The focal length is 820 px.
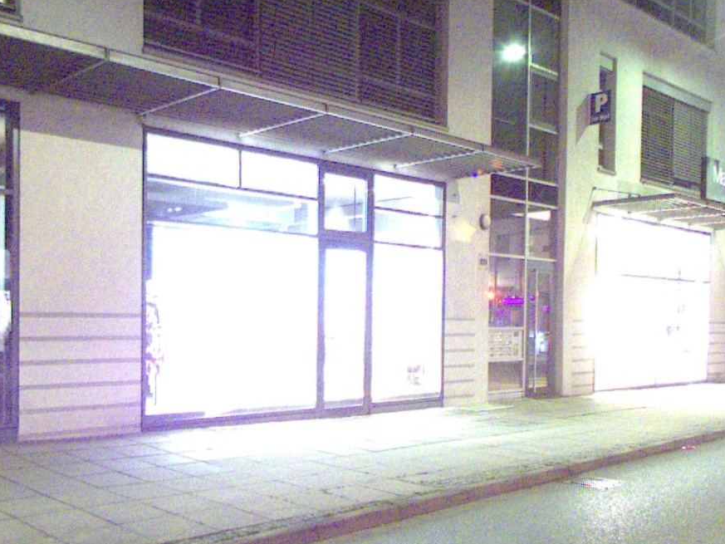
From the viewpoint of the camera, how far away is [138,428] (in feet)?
30.2

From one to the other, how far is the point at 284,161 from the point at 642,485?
6.45 m

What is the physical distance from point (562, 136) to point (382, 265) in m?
5.21

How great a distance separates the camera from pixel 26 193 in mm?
8245

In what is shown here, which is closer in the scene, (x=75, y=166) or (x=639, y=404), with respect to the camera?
(x=75, y=166)

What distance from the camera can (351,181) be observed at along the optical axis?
14.5 meters

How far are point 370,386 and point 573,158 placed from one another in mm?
7129

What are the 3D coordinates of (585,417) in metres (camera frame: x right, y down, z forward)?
(3.22, 2.10, 13.12)

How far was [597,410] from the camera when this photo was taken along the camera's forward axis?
1414 centimetres

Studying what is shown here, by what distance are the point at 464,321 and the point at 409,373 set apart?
1.61 m

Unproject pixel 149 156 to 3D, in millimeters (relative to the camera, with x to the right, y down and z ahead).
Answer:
(-3013, -1594, 11491)

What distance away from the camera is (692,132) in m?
22.1

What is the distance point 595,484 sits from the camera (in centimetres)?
842

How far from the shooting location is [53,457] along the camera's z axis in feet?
24.2

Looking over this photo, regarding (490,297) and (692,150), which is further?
(692,150)

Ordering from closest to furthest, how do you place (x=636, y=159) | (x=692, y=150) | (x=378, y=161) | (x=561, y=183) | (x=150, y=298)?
(x=150, y=298) < (x=378, y=161) < (x=561, y=183) < (x=636, y=159) < (x=692, y=150)

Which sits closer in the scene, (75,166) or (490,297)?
(75,166)

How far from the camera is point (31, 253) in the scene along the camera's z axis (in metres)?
8.27

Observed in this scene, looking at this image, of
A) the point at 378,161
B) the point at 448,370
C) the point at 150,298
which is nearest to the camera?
the point at 150,298

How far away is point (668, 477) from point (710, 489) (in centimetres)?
63

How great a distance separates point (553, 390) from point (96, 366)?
10.4 meters

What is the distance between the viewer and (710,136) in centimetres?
2285

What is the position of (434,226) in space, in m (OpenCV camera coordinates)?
(1.12, -0.71, 14.29)
